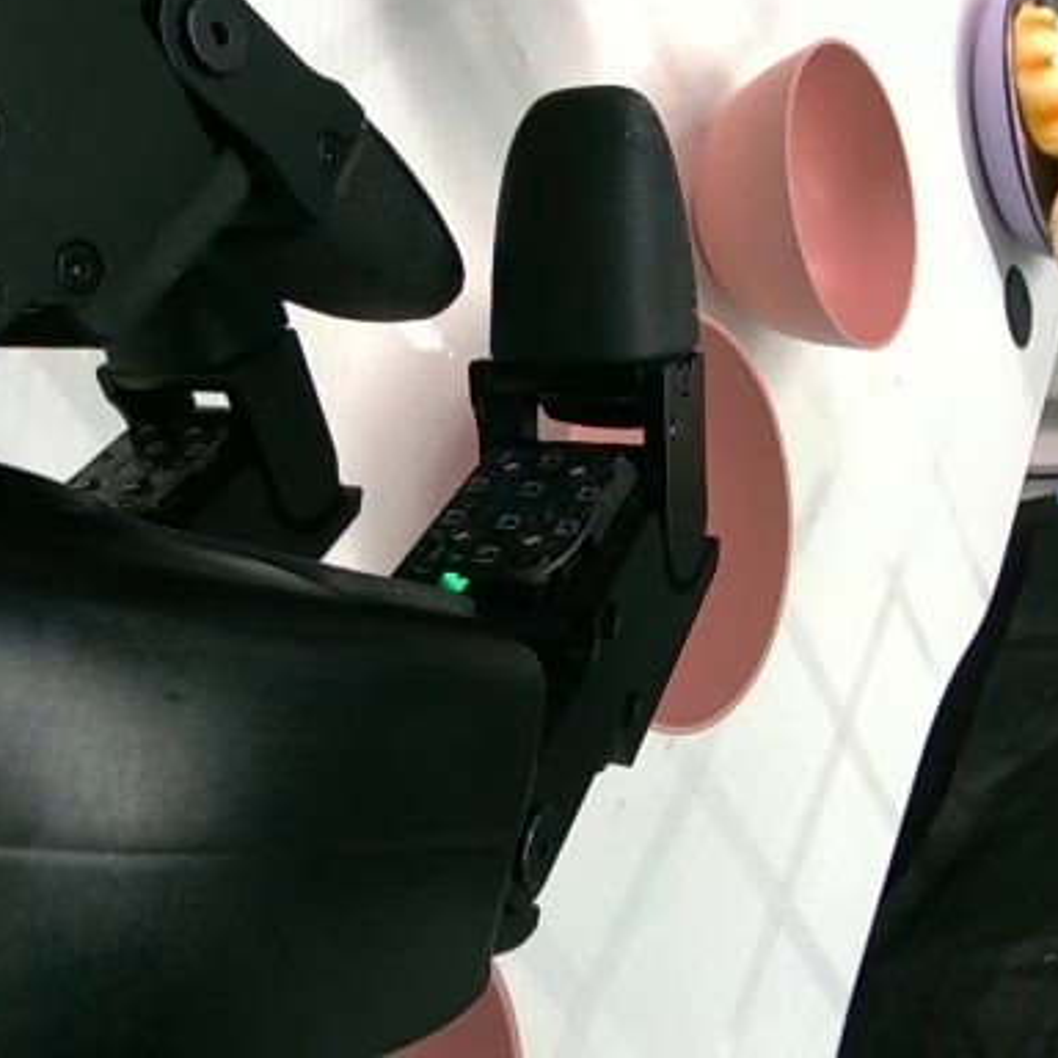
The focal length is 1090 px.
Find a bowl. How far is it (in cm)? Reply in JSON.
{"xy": [844, 219], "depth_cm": 48.7}
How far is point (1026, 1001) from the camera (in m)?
0.695
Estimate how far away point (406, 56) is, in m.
0.327
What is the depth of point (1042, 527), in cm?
96.8
